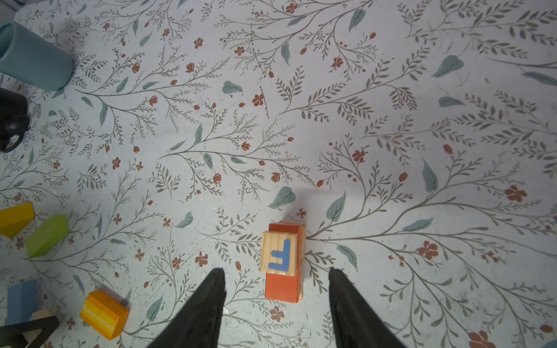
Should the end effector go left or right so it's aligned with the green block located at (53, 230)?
left
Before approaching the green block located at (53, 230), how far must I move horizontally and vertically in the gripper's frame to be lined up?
left: 12.7 inches, down: 4.5 inches
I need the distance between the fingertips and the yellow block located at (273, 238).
about 2.7 inches
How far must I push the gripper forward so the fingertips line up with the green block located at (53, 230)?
about 6.2 inches
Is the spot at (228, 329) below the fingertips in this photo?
yes
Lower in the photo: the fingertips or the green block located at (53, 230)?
the fingertips
